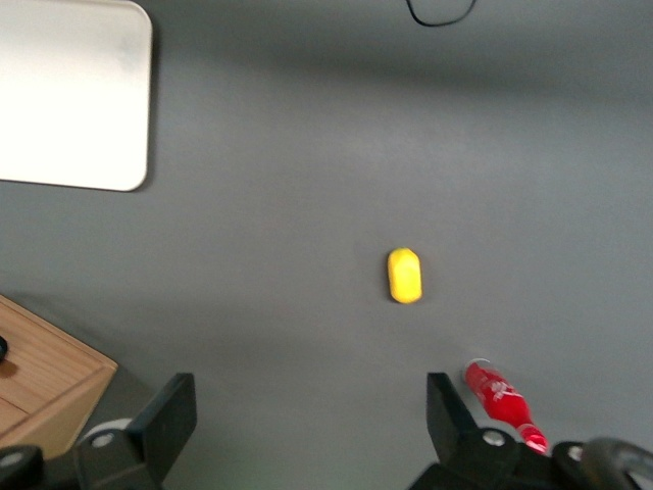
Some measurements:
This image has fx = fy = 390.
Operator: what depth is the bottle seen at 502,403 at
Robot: 19.9 inches
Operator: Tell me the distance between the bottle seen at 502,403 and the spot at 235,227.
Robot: 17.6 inches
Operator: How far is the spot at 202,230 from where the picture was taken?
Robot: 23.7 inches
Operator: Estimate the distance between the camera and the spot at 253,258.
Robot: 23.9 inches
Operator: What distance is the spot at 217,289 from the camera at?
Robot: 24.1 inches
